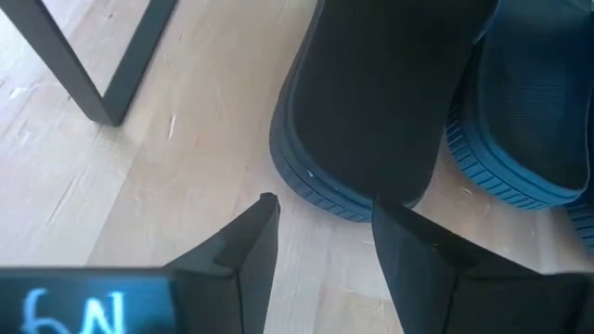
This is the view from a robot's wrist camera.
- For a grab at the centre of this view, which way would the grab be too far relative to the dark slide near column 516, row 126, right or left?
- Left
- Taking horizontal pixel position as a number rising toward the right, does the black slide near column 376, row 70 score lower than the dark slide near column 516, row 126?
- Yes
